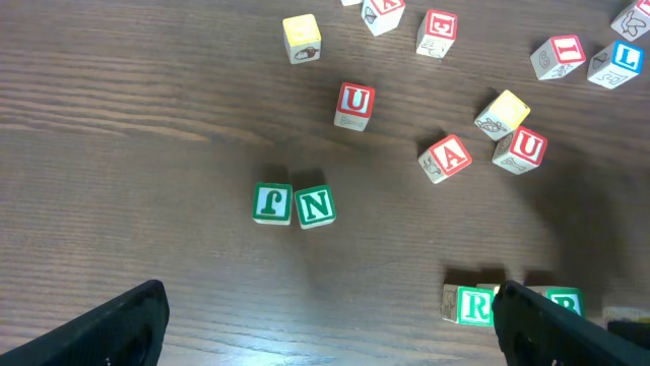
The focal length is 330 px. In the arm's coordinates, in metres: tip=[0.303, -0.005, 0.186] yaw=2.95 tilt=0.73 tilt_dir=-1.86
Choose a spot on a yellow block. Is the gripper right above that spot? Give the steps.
Yellow block: at (301, 26)
Going straight down, the gripper lands at: (305, 282)
Offset right in the picture ≈ -0.013 m
Offset up in the picture ≈ 0.228 m
Picture right, in the arm's axes = (cos(yaw), sin(yaw)) = (cos(2.95), sin(2.95)) = (-0.982, 0.190)
Picture up, in the arm's axes = (-sin(yaw), cos(yaw)) = (-0.190, -0.982)
Move = offset right × picture right + offset up × picture up = -0.013 × (-0.982, 0.190) + 0.228 × (-0.190, -0.982) = (-0.031, -0.226) m
Goal = tip + move = (0.303, -0.005) + (-0.031, -0.226) = (0.272, -0.231) m
Distance to move = √((-0.031)² + (-0.226)²) = 0.228 m
Lined up (within 0.02 m)? 0.228 ≥ 0.02, so no
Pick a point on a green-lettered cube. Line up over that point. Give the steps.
Green-lettered cube: at (271, 201)
Going straight down, the gripper lands at: (305, 282)
Offset right in the picture ≈ -0.030 m
Offset up in the picture ≈ 0.062 m
Picture right, in the arm's axes = (cos(yaw), sin(yaw)) = (cos(2.95), sin(2.95)) = (-0.982, 0.190)
Picture up, in the arm's axes = (-sin(yaw), cos(yaw)) = (-0.190, -0.982)
Move = offset right × picture right + offset up × picture up = -0.030 × (-0.982, 0.190) + 0.062 × (-0.190, -0.982) = (0.018, -0.067) m
Goal = tip + move = (0.303, -0.005) + (0.018, -0.067) = (0.321, -0.072) m
Distance to move = √(0.018² + (-0.067)²) = 0.069 m
Already lined up (within 0.02 m)? 0.069 ≥ 0.02, so no
